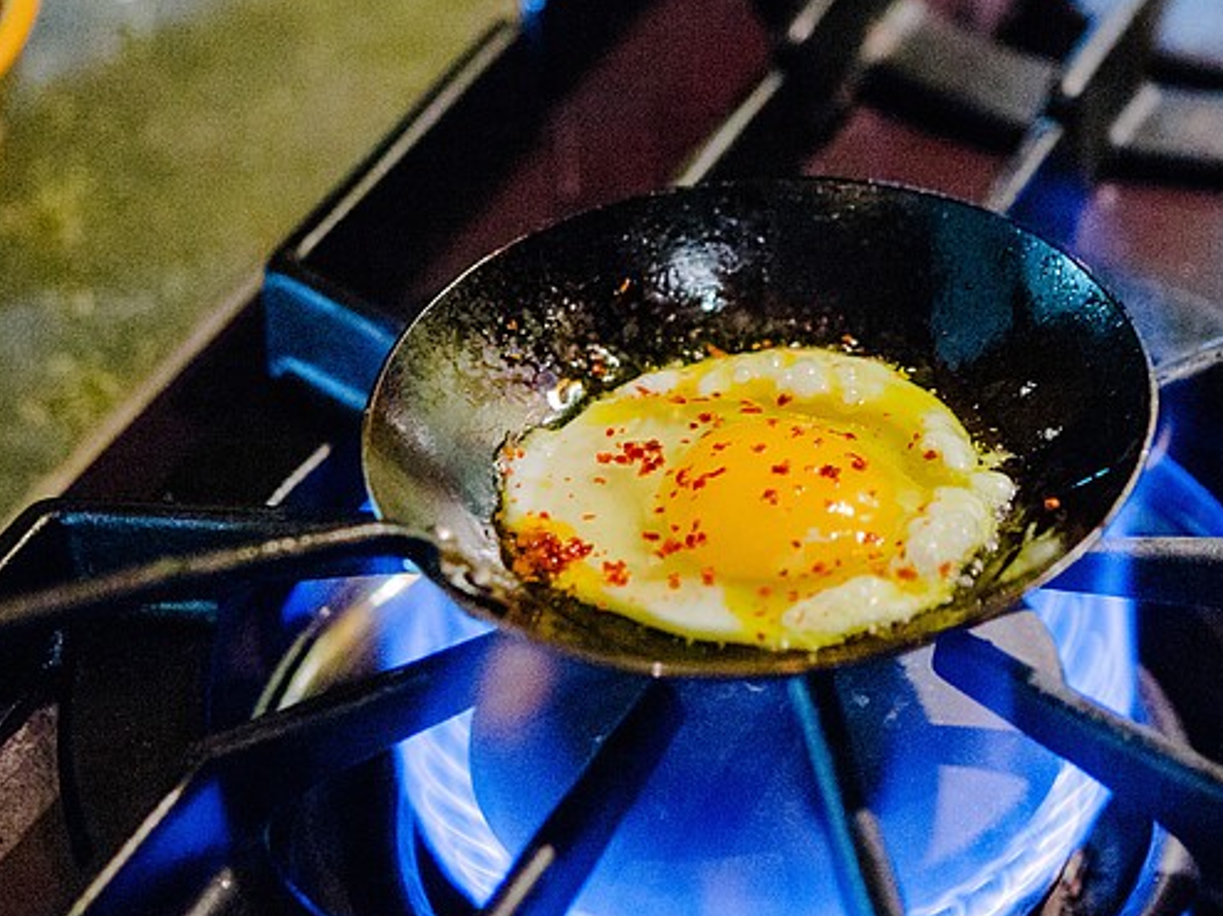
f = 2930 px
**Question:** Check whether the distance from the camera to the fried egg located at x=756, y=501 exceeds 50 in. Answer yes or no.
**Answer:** no

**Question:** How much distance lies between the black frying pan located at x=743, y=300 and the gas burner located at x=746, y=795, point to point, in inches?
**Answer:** about 5.5 in

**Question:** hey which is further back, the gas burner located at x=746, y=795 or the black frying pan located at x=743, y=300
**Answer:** the black frying pan

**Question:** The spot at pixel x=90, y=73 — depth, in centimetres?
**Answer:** about 77.6 cm

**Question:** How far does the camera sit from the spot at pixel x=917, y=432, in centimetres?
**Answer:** about 64.1 cm

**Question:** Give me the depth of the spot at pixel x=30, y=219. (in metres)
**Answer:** about 0.728 m

